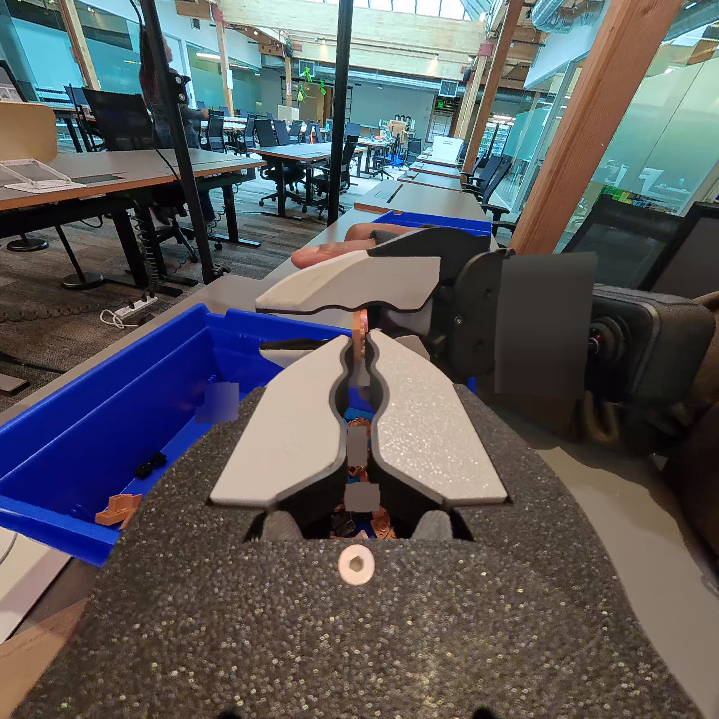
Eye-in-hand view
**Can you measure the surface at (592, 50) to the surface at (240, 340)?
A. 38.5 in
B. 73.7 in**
B

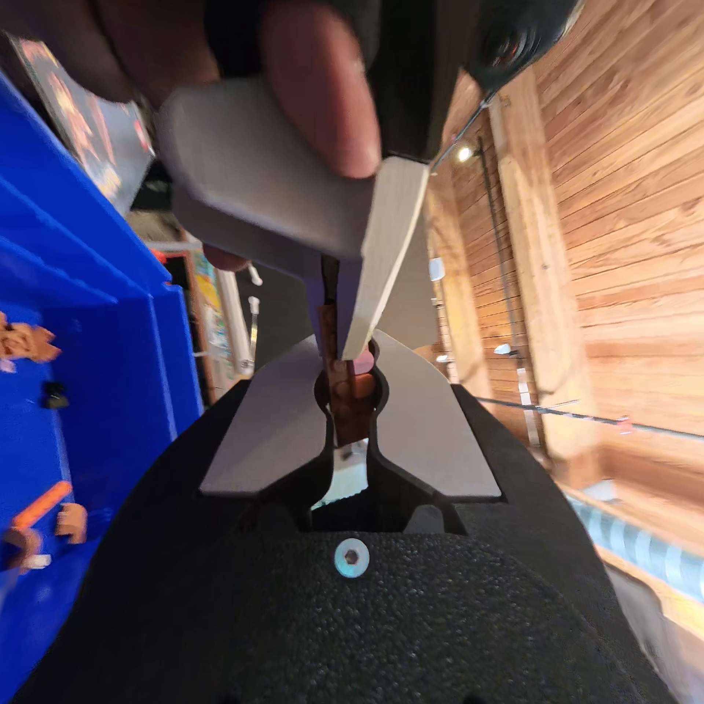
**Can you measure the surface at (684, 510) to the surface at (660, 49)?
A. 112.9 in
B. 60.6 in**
A

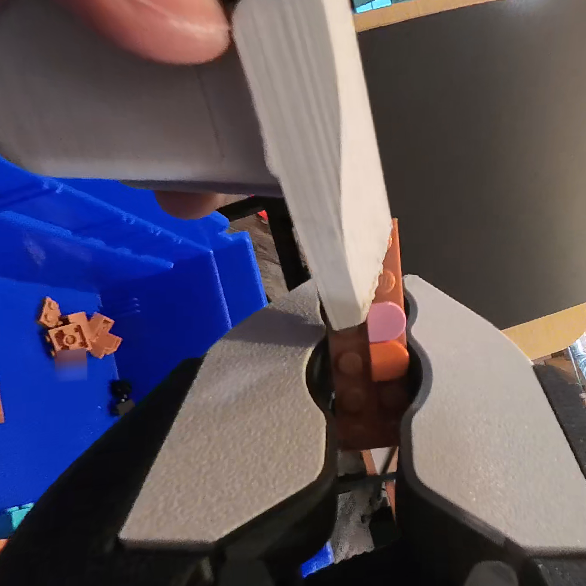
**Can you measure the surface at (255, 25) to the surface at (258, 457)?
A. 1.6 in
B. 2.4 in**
B

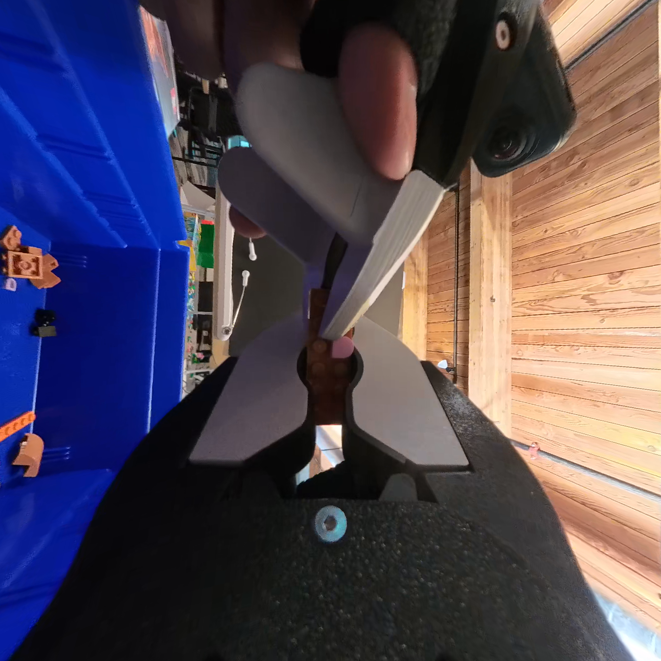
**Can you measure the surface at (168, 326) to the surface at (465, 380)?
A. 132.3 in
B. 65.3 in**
A

